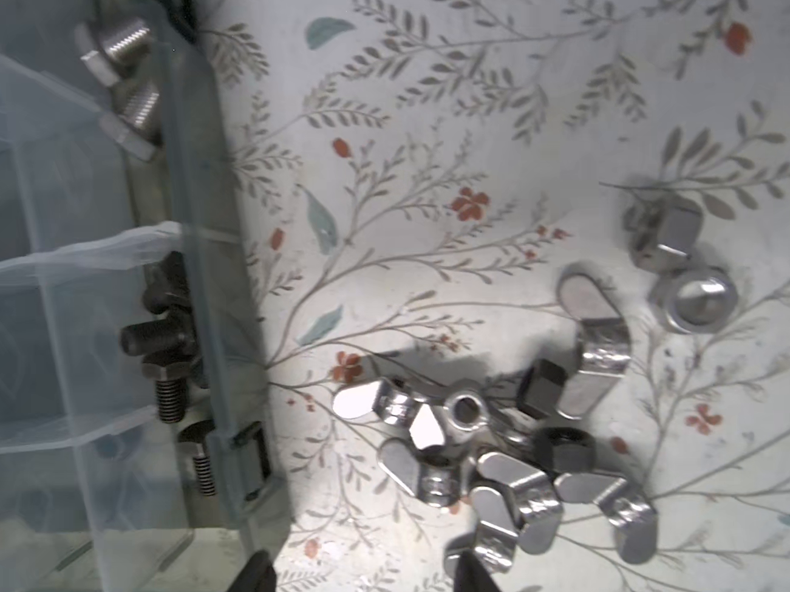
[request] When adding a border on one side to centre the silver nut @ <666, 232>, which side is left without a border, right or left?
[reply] left
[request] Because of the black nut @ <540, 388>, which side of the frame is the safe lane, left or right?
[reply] left
